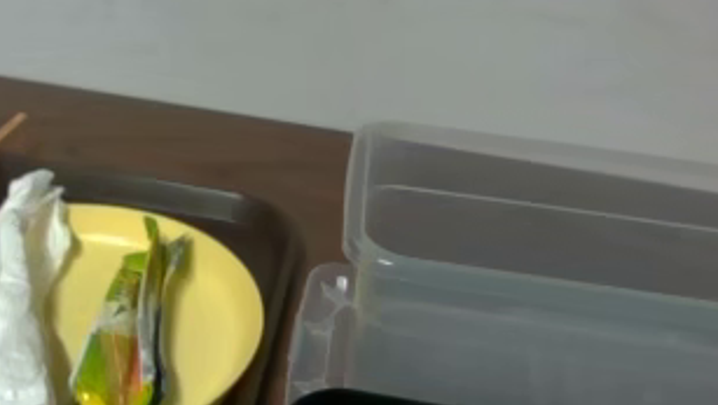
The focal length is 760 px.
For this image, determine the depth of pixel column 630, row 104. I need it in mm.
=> Estimated at 593 mm.
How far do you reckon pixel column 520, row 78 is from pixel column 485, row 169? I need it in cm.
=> They're about 22.1 cm apart.
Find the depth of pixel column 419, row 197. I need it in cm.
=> 39.3 cm.
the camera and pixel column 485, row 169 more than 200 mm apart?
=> yes
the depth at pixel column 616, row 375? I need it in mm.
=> Maybe 377 mm.
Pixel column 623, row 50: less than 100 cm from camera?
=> yes
